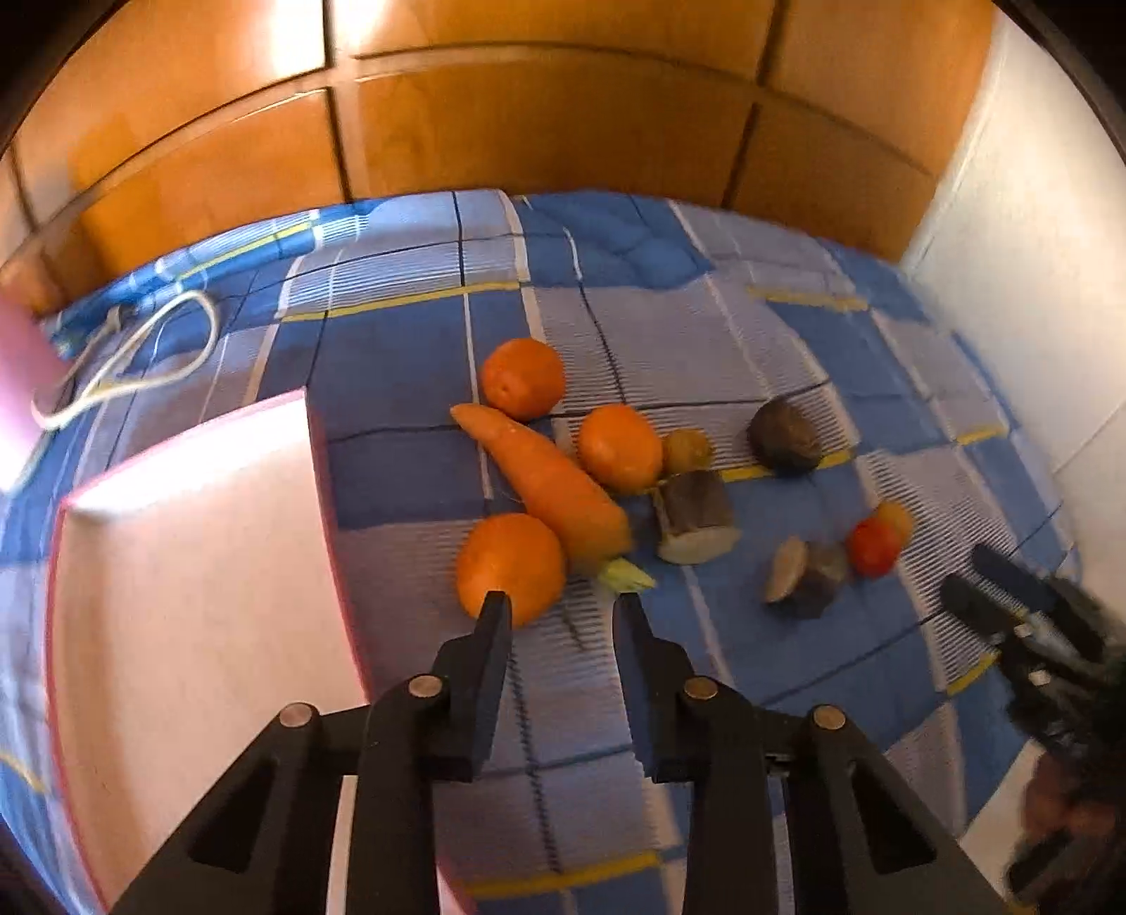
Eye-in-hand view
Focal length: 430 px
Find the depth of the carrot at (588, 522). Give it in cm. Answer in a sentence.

The distance from the camera to the carrot at (588, 522) is 15.9 cm.

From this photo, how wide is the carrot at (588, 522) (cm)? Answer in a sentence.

The breadth of the carrot at (588, 522) is about 2.5 cm.

